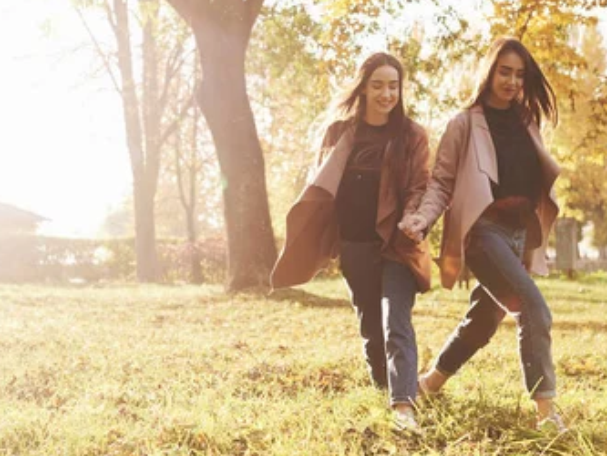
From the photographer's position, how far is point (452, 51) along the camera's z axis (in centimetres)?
1215

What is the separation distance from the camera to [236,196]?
1258 cm

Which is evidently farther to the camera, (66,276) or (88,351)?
(66,276)

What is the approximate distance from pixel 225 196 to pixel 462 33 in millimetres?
4718

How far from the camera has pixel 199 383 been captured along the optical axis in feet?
17.5

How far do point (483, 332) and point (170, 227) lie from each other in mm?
47557

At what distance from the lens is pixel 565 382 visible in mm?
5451

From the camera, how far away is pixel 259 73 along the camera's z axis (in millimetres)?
25578

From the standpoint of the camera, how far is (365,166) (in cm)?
441

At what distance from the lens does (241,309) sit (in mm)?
10757

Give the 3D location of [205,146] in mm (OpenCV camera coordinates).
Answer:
(-4250, -3521, 32984)

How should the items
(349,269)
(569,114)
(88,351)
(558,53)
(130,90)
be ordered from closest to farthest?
(349,269) → (88,351) → (558,53) → (569,114) → (130,90)

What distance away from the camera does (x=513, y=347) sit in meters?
7.28

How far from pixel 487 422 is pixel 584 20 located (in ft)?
23.1

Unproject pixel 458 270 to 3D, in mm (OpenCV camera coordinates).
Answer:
(873, 241, 4206)

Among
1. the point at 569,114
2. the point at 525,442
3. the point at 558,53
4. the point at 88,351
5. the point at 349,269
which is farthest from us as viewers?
the point at 569,114

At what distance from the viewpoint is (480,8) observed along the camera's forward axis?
11.3 m

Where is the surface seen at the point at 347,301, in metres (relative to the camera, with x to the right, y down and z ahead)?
(0.70, 1.17, 11.92)

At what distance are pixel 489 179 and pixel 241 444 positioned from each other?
192 cm

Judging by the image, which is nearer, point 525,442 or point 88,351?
point 525,442

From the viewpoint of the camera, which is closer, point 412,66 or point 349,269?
point 349,269

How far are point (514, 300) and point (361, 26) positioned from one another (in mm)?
8811

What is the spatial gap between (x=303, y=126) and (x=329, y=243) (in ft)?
65.4
